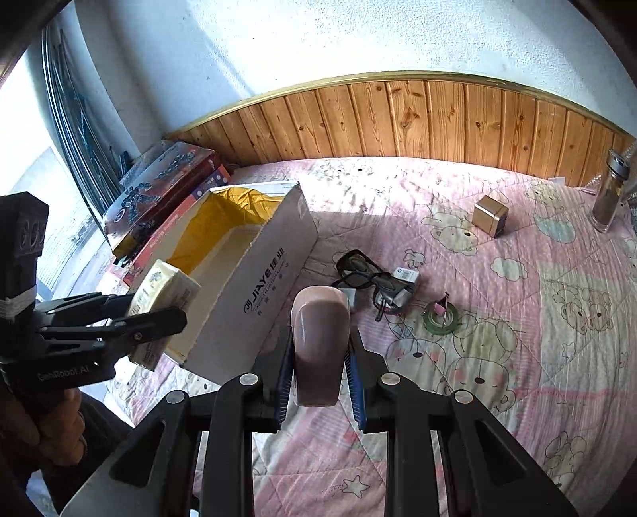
In a camera frame with z pointing forward, is the z-offset from the pink tape dispenser to the green tape roll negative or positive?
Positive.
If the pink tape dispenser stays put and the green tape roll is nudged so they touch, which way is the green tape roll nudged, right or left, as the camera sees it?
Left.
To tow the small gold box at column 490, row 214 closer to the centre of the photo, which side of it should the rope be tied to, left or right?
Left.
If only the left half of the picture were blacked out, would the green tape roll be mostly blacked out too?
No.
